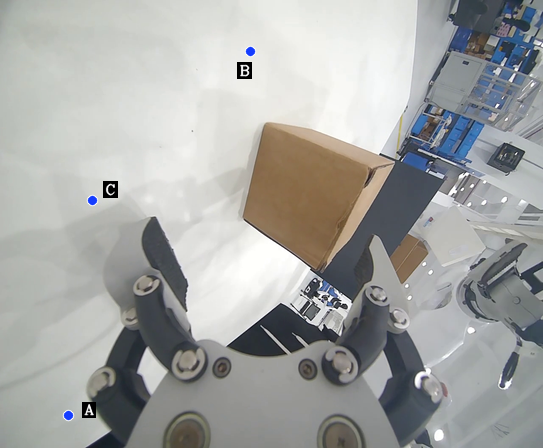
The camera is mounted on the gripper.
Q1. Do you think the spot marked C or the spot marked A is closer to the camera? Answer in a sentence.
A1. Checking the spot marked C against the spot marked A, the one with less depth is the spot marked C.

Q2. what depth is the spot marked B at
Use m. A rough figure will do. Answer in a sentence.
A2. By my estimate, the spot marked B is 0.11 m from the camera.

